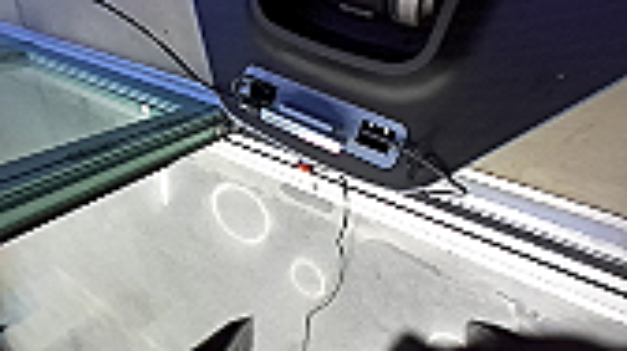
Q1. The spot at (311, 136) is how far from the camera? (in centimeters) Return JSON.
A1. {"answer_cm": 40.0}

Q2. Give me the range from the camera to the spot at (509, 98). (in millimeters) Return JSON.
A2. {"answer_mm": 317}

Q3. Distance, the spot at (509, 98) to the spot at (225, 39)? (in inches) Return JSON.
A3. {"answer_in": 13.7}

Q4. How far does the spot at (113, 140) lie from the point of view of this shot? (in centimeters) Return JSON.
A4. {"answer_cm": 71.5}

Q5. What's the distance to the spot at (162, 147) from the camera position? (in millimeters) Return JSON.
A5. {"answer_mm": 783}

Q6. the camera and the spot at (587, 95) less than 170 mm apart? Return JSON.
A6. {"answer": false}

